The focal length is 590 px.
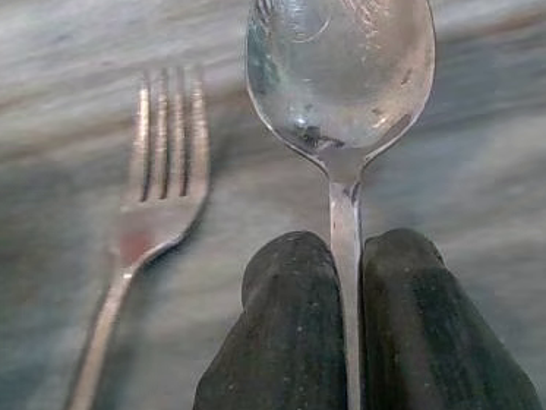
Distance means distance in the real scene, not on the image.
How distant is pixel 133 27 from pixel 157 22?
1.1 centimetres

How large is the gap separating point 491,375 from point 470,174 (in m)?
0.069

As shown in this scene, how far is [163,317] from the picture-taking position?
0.417 feet

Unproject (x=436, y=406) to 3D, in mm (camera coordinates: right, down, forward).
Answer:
(17, 21, 60)

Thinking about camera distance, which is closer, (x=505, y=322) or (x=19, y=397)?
(x=505, y=322)

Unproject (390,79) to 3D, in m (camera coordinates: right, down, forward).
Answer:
(0.025, -0.027, 0.127)

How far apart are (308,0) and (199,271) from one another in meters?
0.064

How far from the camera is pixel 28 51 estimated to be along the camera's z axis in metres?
0.254

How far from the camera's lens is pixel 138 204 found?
0.500ft

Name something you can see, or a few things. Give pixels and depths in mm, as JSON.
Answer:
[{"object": "spoon", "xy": [340, 28], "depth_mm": 129}]

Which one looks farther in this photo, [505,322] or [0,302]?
[0,302]

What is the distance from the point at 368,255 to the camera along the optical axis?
0.317 feet

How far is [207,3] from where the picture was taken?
229mm

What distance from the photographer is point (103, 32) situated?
0.242m

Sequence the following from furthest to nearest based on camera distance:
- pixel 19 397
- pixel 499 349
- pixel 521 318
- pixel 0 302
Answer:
pixel 0 302 > pixel 19 397 > pixel 521 318 > pixel 499 349

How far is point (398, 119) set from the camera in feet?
0.414

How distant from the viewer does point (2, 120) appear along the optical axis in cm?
21.5

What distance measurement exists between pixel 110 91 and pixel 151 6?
0.059 meters
